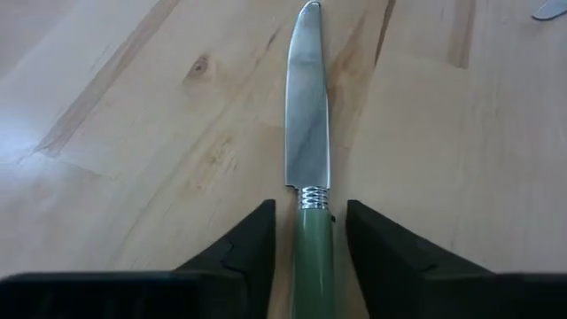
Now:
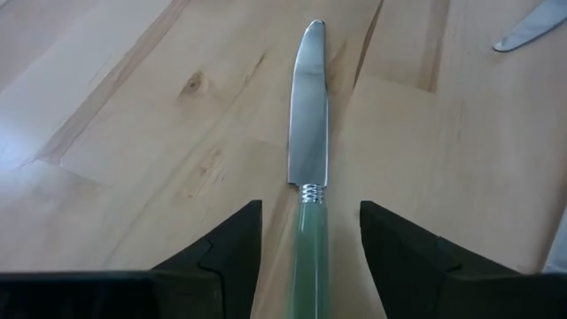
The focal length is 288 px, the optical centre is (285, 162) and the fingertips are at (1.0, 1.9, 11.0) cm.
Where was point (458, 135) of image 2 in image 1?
[494, 116]
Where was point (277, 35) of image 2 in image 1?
[289, 11]
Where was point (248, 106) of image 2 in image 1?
[260, 89]
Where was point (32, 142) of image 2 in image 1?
[31, 133]
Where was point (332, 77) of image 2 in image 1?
[351, 54]
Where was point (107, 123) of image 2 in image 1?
[108, 112]
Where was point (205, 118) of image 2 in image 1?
[213, 103]
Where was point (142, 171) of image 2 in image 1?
[146, 162]
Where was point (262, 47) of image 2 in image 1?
[273, 25]
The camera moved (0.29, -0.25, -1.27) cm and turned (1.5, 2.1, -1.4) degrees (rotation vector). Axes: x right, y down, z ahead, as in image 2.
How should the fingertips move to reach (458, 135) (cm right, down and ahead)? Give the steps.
Match in image 1: (494, 116)
Lens distortion: small
Corrected for the turn = (494, 116) rotated by (-1.5, -2.1, 1.4) degrees = (479, 130)
Parallax in x = 479 − 458 = 21 px
Pixels from centre = 479 − 285 = 194 px
Depth = (focal length × move right − pixels from centre × move ahead) / parallax = (288 × 0.29 − 194 × (-1.27)) / 21 = (83.52 − (-246.38)) / 21 = 329.9 / 21 = 15.7 cm
Right of the camera = (x − centre x) × depth / focal length = (458 − 285) × 15.7 / 288 = 9.4 cm
Down from the camera = (y − centre y) × depth / focal length = (135 − 162) × 15.7 / 288 = -1.5 cm
Offset = (right, down, depth) − fingertips = (9.4, -1.5, 15.7) − (1.0, 1.9, 11.0) = (8.4, -3.4, 4.7) cm
Is that point where the fingertips would close? no
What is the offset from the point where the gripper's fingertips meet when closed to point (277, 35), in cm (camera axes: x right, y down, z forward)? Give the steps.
Match in image 1: (289, 11)
Lens distortion: small
Corrected for the turn = (289, 11) rotated by (-1.5, -2.1, 1.4) degrees = (282, 21)
Parallax in y = 21 − 35 = -14 px
Pixels from centre = 21 − 162 = -141 px
Depth = (focal length × move down − pixels from centre × move ahead) / parallax = (288 × (-0.25) − (-141) × (-1.27)) / (-14) = (-72 − 179.07) / (-14) = -251.07 / (-14) = 17.9 cm
Right of the camera = (x − centre x) × depth / focal length = (277 − 285) × 17.9 / 288 = -0.5 cm
Down from the camera = (y − centre y) × depth / focal length = (35 − 162) × 17.9 / 288 = -7.9 cm
Offset = (right, down, depth) − fingertips = (-0.5, -7.9, 17.9) − (1.0, 1.9, 11.0) = (-1.5, -9.8, 6.9) cm
Is that point where the fingertips would close? no
